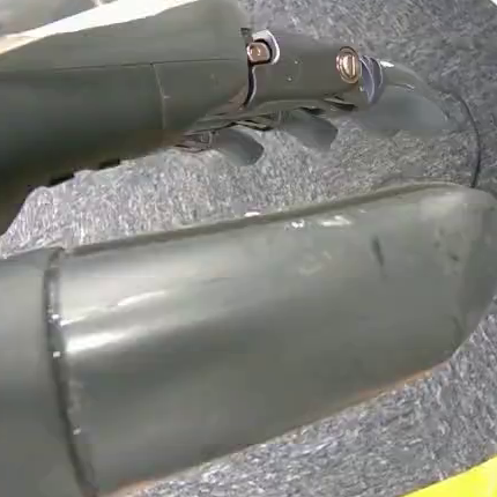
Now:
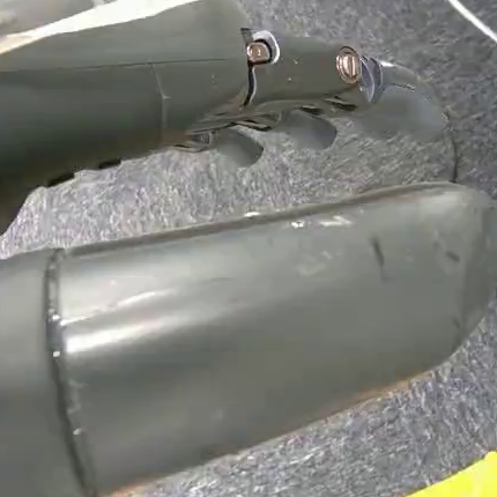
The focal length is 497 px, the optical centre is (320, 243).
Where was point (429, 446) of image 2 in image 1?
[443, 441]
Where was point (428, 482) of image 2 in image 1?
[441, 477]
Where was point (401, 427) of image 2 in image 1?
[416, 420]
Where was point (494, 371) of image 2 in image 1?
out of view
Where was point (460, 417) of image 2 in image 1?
[476, 413]
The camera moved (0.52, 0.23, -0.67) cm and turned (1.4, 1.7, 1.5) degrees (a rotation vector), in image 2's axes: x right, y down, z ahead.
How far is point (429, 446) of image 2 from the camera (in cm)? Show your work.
Same point in image 1: (443, 441)
Lens distortion: small
With the camera's turn undone = (443, 441) rotated by (-1.4, -1.7, -1.5) degrees = (434, 451)
Disparity in x = 434 - 429 = 5 px, too small to triangulate
Depth ~ 59.6 cm
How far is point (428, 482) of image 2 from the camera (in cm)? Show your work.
Same point in image 1: (441, 477)
Lens distortion: small
With the camera's turn undone = (441, 477) rotated by (-1.4, -1.7, -1.5) degrees = (433, 487)
Disparity in x = 433 - 428 = 5 px, too small to triangulate
Depth ~ 58.3 cm
